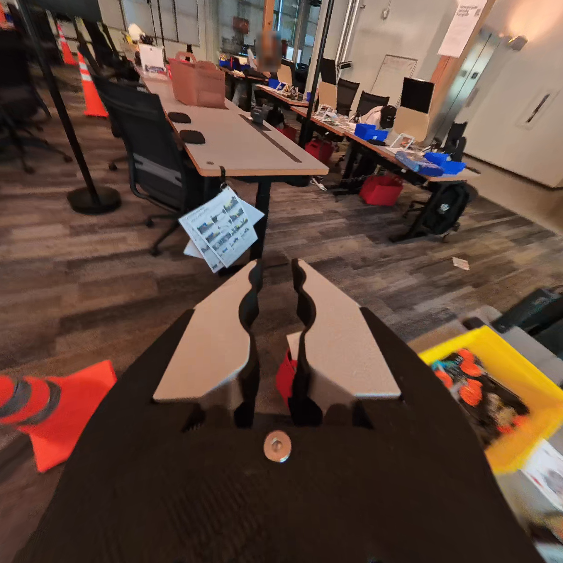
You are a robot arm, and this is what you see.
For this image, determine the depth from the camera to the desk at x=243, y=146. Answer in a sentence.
The distance between the lens and the desk at x=243, y=146 is 142 centimetres.
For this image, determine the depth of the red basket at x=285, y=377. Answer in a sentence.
The distance between the lens and the red basket at x=285, y=377 is 111 centimetres.
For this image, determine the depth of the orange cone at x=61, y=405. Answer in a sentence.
The distance between the lens and the orange cone at x=61, y=405 is 68 centimetres.
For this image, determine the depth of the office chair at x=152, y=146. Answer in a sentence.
The distance between the lens and the office chair at x=152, y=146 is 134 centimetres.
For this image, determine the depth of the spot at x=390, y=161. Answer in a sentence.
The distance between the lens and the spot at x=390, y=161 is 227 centimetres.
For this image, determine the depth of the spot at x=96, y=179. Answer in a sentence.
The distance between the lens and the spot at x=96, y=179 is 236 centimetres.
